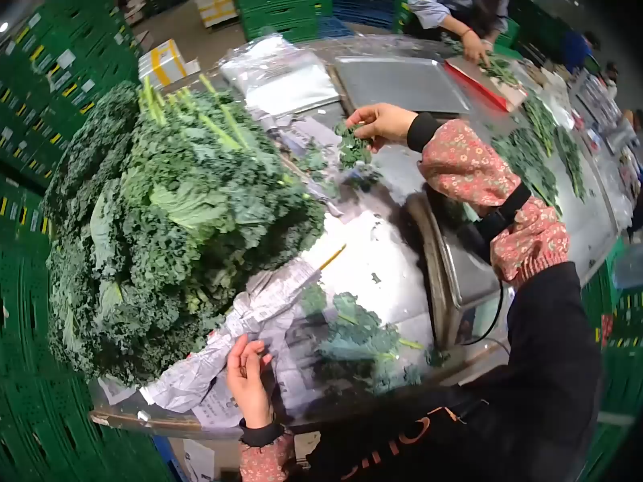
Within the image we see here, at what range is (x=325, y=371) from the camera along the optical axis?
44.8 cm

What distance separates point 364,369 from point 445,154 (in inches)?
15.97

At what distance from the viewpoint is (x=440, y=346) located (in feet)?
1.470

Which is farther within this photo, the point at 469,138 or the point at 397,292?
the point at 397,292

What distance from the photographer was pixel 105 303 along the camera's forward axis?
0.777 feet

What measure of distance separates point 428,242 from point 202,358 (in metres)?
0.495

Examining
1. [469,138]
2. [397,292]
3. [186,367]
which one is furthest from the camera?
[397,292]

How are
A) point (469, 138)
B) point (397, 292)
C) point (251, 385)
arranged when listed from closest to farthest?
point (469, 138)
point (251, 385)
point (397, 292)

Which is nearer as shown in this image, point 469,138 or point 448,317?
point 469,138

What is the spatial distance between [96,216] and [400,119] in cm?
45.3

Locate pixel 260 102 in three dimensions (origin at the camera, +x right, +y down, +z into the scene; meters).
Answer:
(-0.158, -0.378, 0.582)

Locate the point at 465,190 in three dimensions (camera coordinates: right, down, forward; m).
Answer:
(0.176, -0.062, 0.259)

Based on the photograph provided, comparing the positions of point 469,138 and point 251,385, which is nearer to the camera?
point 469,138

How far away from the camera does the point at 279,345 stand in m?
0.450

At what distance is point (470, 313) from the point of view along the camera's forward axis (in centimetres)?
42.8

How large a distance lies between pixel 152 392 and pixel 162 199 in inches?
17.00

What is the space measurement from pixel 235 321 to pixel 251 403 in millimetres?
157

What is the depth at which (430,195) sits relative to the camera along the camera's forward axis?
16.63 inches

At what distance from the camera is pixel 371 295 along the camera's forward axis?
0.494m

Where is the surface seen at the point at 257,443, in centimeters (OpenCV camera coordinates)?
(-8.7, 30.5, 26.9)

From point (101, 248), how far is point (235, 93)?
0.574 metres

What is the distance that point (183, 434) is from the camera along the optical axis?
1.220ft

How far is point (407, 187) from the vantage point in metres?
0.570
